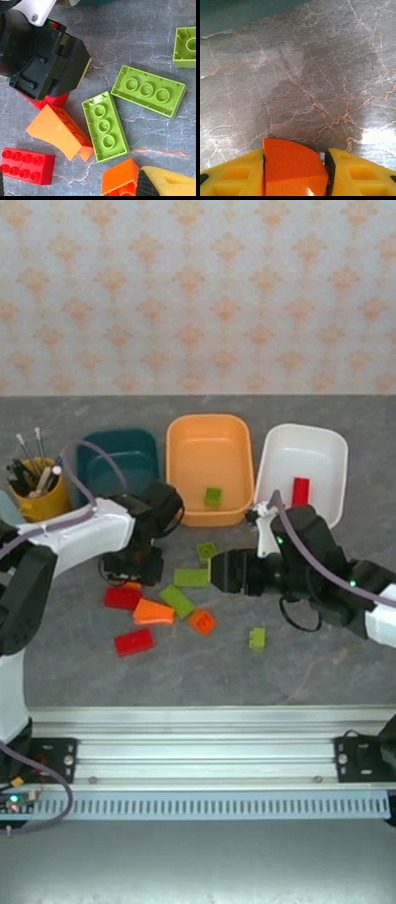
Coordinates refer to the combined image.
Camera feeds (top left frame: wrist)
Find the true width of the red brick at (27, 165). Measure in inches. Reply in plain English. The real-world width of the red brick at (27, 165) is close to 1.3in.
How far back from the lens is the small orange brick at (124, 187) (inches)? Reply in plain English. The small orange brick at (124, 187) has a depth from the camera of 8.8in.
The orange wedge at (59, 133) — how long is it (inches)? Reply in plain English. Judging from the image, the orange wedge at (59, 133) is about 2.8in long.
